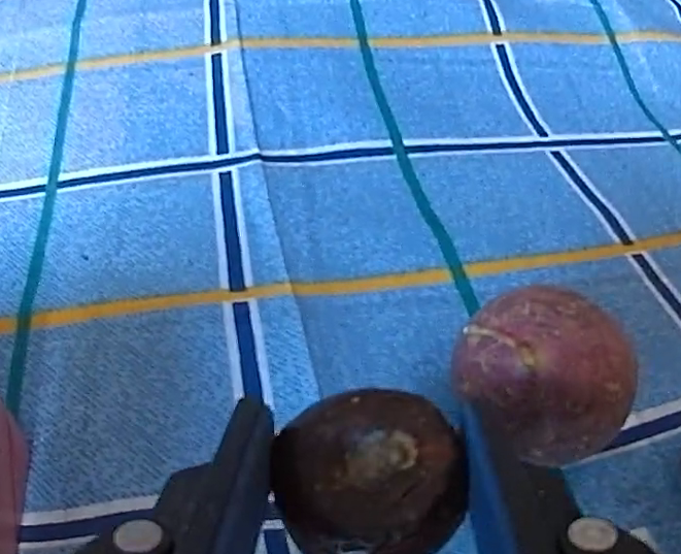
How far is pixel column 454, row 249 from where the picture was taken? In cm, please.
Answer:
23.4 centimetres.
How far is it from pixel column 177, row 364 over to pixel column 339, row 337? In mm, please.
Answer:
52 millimetres.
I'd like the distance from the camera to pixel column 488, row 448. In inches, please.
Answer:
3.9 inches.
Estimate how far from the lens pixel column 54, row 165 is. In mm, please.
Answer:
259 millimetres.
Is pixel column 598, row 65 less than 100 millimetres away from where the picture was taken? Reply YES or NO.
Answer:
NO.
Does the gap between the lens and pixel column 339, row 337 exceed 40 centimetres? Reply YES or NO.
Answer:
NO.
